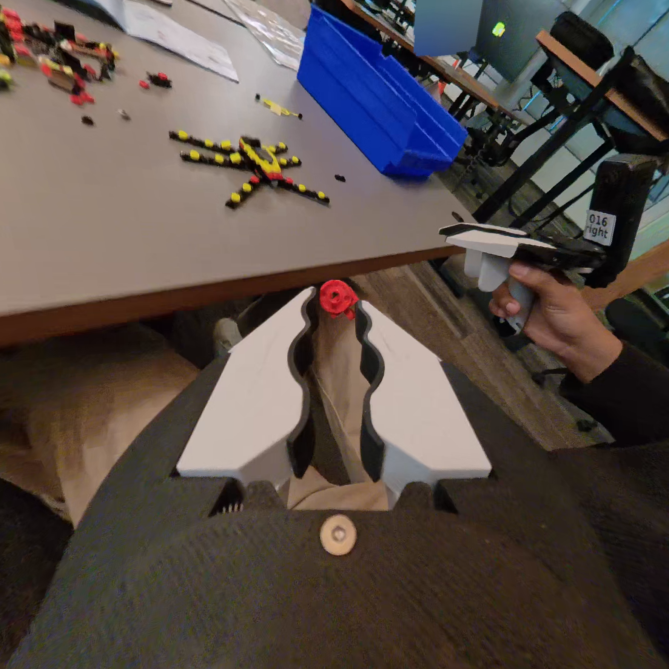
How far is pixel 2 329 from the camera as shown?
6.64 inches

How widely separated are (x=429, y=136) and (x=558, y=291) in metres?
0.488

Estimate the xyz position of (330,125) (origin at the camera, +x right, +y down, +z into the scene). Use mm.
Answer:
(-5, -371, 529)

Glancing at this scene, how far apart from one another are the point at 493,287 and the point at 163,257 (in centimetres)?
30.9

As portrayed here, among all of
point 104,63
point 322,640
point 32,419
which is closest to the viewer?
point 322,640

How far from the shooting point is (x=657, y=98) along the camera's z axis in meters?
1.037

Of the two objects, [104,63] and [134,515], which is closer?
[134,515]

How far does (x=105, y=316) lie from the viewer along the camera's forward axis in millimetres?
202

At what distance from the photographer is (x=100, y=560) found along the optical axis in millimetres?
53

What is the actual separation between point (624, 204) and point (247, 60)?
0.582 meters

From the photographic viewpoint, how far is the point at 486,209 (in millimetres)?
1647

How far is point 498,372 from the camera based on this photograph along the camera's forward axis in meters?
1.682

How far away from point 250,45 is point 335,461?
980mm

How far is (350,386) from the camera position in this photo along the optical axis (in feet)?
1.356

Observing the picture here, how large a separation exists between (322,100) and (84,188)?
0.480 m

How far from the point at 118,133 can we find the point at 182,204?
0.092 m

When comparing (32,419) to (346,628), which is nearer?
(346,628)

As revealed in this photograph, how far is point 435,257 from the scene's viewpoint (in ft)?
1.670

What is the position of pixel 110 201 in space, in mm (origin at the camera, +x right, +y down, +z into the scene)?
(-166, -100, 230)

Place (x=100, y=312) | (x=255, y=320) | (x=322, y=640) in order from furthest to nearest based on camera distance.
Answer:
(x=255, y=320) → (x=100, y=312) → (x=322, y=640)

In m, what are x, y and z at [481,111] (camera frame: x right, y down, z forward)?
(2.323, -3.517, 4.614)

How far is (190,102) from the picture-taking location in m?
0.352

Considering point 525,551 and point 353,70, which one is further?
point 353,70
